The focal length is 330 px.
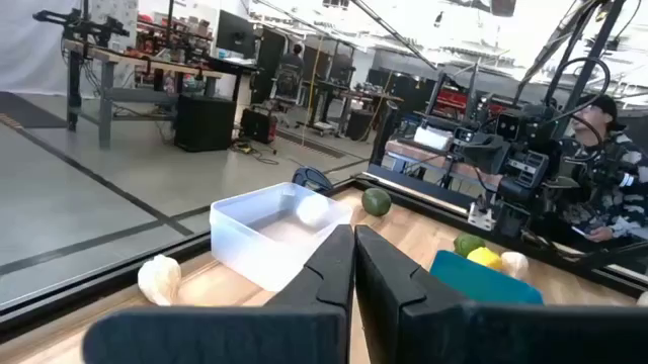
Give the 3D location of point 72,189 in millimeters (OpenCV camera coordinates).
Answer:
(-1745, 32, 2231)

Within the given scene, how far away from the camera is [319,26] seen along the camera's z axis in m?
4.952

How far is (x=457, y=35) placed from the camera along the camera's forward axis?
14.745 feet

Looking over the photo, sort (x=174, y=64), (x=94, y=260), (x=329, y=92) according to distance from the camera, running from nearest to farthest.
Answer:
(x=94, y=260)
(x=174, y=64)
(x=329, y=92)

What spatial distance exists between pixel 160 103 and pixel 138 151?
2.007ft

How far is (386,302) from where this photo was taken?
0.067 meters

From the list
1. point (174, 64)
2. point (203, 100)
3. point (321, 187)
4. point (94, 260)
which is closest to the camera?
point (321, 187)

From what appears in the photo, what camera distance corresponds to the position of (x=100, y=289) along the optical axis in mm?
307

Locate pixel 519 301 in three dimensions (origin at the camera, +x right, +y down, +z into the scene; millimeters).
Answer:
(241, 145, 403)

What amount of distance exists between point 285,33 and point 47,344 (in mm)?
5358

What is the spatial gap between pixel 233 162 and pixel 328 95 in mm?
2481

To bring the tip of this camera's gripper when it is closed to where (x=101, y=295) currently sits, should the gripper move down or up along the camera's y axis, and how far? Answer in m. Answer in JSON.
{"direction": "down", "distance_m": 0.086}

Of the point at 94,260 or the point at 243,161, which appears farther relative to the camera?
the point at 243,161

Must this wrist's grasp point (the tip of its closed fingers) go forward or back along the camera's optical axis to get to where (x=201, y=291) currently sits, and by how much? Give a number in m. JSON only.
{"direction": "forward", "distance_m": 0.240}

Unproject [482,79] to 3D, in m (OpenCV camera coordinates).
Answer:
(2.313, -1.564, 4.821)

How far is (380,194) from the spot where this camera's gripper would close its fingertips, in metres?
0.587

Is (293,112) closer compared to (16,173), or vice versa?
(16,173)

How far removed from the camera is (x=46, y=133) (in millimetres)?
3030

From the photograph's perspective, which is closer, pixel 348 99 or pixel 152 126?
pixel 152 126

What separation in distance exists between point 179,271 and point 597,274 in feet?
2.434

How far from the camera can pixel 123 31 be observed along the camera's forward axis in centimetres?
313.4

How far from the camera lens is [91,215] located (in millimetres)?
2000

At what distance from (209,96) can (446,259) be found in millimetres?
3800

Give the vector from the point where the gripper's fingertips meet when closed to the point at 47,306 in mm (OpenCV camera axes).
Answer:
(-244, 83, 163)

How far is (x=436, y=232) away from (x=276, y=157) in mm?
3670

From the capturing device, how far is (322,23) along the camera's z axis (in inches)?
194.51

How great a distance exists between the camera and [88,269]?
1.567 m
